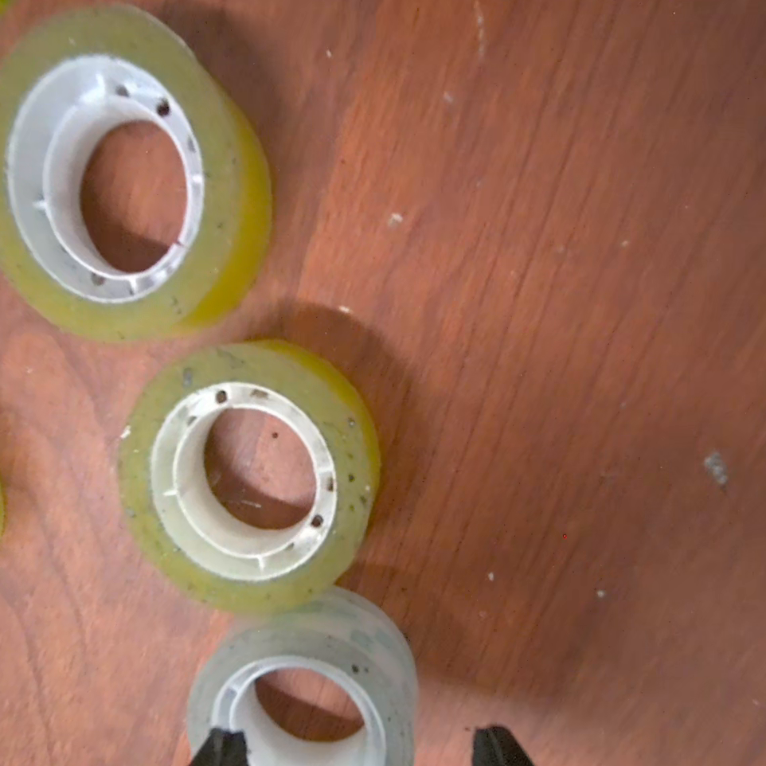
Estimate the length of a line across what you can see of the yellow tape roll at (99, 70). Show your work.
Actual size ≈ 4.8 cm
Edges: (5, 273), (225, 94)
Apparent size = √((225 - 5)² + (273 - 94)²) = 284 px
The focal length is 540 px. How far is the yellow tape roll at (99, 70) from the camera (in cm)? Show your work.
Distance from the camera = focal length × actual size / apparent size = 540 × 4.8 / 284 = 9.1 cm
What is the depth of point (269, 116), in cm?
9.9
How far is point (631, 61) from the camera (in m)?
0.090
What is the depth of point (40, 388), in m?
0.117
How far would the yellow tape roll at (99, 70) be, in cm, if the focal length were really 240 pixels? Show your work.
Distance from the camera = focal length × actual size / apparent size = 240 × 4.8 / 284 = 4.1 cm
